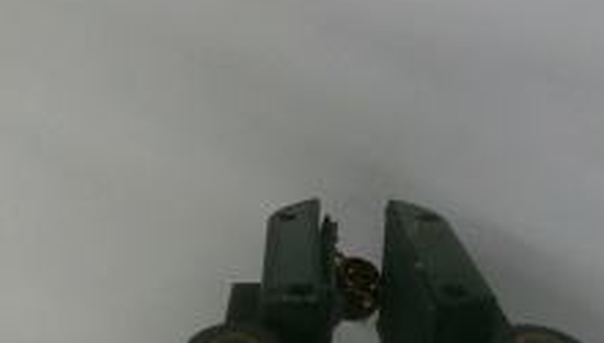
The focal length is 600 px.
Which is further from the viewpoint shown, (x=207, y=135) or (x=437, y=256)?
(x=207, y=135)

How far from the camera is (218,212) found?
0.143 metres

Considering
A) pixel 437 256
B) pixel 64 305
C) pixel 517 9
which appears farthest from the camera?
pixel 517 9

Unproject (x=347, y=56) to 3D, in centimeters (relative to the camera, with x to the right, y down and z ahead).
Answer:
(1.1, -2.9, 15.4)

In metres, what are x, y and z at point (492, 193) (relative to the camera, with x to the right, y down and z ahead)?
(0.045, 0.005, 0.143)

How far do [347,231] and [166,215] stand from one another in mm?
43

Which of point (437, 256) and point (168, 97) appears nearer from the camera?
point (437, 256)

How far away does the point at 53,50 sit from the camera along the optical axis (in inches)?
6.13

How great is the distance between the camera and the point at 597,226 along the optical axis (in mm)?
140

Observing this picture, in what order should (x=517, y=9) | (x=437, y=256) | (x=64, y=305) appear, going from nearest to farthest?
(x=437, y=256) → (x=64, y=305) → (x=517, y=9)

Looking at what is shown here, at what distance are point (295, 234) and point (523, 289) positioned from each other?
70 millimetres

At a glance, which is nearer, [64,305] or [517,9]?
[64,305]

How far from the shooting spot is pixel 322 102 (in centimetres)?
15.0

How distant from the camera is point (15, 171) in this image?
5.77 inches

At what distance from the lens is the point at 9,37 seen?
0.515 feet

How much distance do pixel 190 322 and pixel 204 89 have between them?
0.058 meters

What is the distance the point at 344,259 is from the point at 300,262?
3.0 cm

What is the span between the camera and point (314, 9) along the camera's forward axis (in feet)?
0.518

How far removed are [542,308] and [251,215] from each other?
0.071 m

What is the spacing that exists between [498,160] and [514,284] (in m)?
0.030

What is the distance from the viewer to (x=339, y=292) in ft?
0.344

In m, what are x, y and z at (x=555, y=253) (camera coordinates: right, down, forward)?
(0.059, 0.019, 0.139)

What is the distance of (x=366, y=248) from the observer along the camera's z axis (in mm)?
140
